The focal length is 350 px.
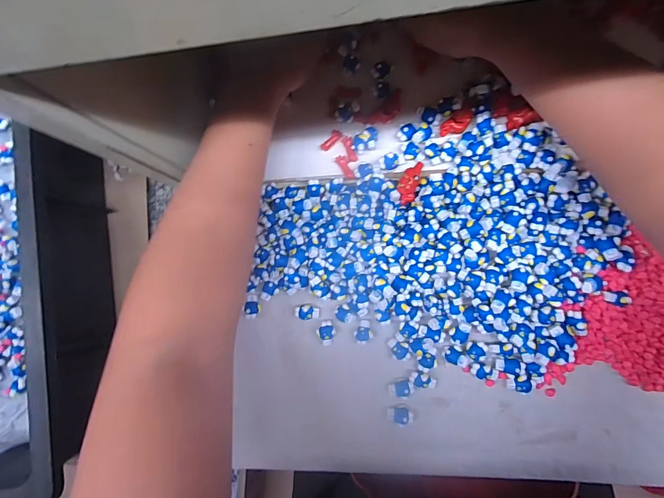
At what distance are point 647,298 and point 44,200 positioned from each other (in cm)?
47.5

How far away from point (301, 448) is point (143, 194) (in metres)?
0.29

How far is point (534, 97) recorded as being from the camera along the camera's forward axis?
243 millimetres

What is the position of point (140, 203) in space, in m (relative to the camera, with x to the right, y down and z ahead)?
(-0.193, -0.046, 0.351)

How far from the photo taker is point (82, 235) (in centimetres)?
30.9

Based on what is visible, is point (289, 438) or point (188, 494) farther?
point (289, 438)

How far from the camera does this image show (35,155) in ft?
0.88

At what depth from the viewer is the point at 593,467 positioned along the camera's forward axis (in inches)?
10.88

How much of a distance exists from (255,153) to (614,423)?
0.35 m

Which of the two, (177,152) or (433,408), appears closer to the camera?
(177,152)

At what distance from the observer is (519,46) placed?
0.25 meters

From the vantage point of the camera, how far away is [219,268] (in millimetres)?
245

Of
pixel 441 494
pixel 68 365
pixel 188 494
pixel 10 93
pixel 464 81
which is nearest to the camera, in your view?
pixel 10 93

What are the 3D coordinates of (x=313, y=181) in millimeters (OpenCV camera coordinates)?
(-16, -60, 314)

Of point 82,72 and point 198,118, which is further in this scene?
point 198,118

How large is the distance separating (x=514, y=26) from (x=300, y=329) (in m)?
0.29

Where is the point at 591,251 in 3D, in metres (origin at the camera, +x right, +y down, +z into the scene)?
(0.209, 0.002, 0.280)

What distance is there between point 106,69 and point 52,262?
0.513 ft

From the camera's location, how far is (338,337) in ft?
1.05

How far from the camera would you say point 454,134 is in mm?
298

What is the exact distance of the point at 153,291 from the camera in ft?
0.70

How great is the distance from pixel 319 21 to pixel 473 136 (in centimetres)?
21.5

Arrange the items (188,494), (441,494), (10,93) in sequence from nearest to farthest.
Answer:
1. (10,93)
2. (188,494)
3. (441,494)
